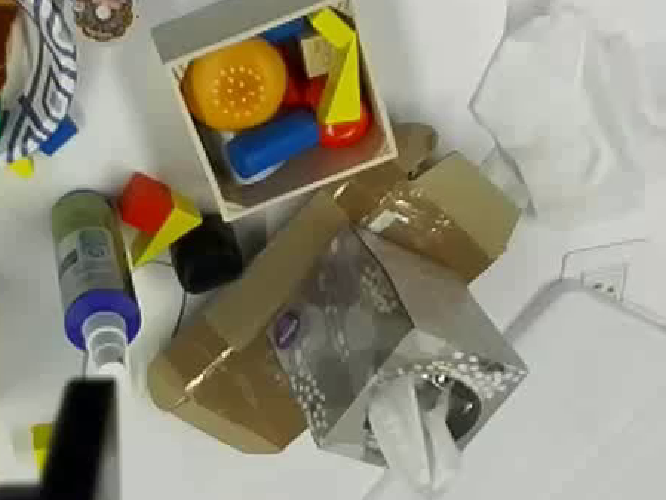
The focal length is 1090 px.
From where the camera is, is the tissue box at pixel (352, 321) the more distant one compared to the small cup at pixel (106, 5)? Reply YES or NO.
YES
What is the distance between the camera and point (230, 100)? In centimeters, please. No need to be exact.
74 cm
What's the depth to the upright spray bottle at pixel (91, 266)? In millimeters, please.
696 mm
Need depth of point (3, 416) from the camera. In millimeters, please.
869 mm
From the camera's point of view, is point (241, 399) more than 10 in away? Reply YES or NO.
YES
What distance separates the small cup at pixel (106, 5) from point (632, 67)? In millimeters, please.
432 mm
